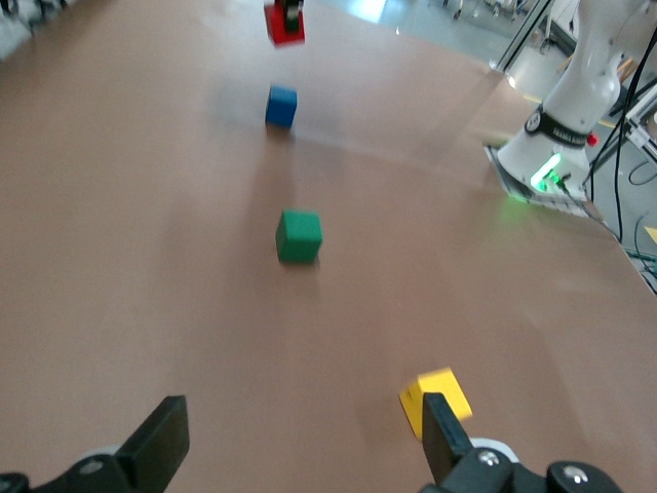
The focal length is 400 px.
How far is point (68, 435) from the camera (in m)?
0.338
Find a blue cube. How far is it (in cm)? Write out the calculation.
Pixel: (281, 106)
Opposite edges: (277, 126), (285, 88)
Size in pixels = sqrt((285 - 277)^2 + (126 - 88)^2) = 39 px
True size: about 6.9 cm
Depth = focal length * true size / size in pixels = 400 * 6.9 / 39 = 70.8 cm
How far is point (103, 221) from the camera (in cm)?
49.0
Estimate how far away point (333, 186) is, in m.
0.683
